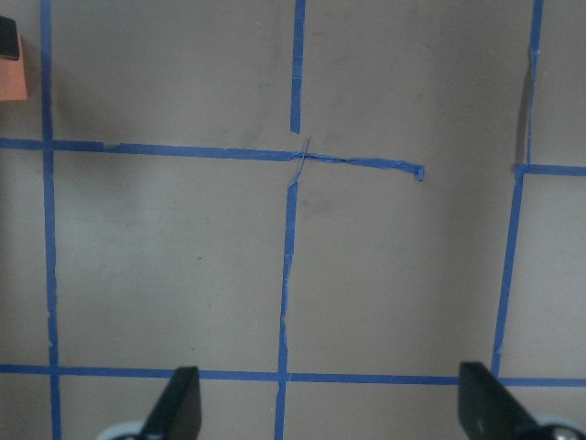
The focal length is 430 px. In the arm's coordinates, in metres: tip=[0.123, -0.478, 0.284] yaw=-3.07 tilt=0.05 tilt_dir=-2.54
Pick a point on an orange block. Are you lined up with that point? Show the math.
Orange block: pixel (13, 84)
Spot straight below the gripper: (296, 255)
Gap right in the image: about -0.261 m
Gap up in the image: about 0.171 m
Image right, in the arm's axes = (cos(yaw), sin(yaw)) = (cos(-3.07), sin(-3.07)) = (-0.997, -0.072)
Image up, in the arm's axes = (-sin(yaw), cos(yaw)) = (0.072, -0.997)
Move = gap right * image right + gap up * image up = -0.261 * (-0.997, -0.072) + 0.171 * (0.072, -0.997) = (0.273, -0.152) m
New position = tip + move = (0.123, -0.478) + (0.273, -0.152) = (0.396, -0.630) m
Distance to move = sqrt(0.273^2 + (-0.152)^2) = 0.312 m
Lined up (within 0.02 m)? 0.312 >= 0.02, so no
